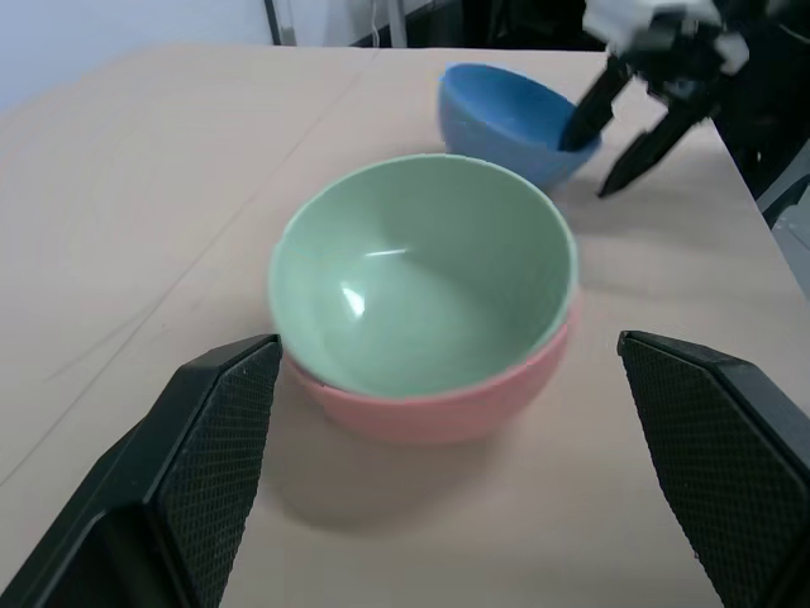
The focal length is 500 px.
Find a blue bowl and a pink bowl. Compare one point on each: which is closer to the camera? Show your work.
Blue bowl: pixel (522, 120), depth: about 38.9 cm
Pink bowl: pixel (471, 412), depth: about 17.1 cm
Depths: 17.1 < 38.9
Closer to the camera: pink bowl
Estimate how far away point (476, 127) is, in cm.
33.2
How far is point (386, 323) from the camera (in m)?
0.252
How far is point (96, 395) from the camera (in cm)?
25.4
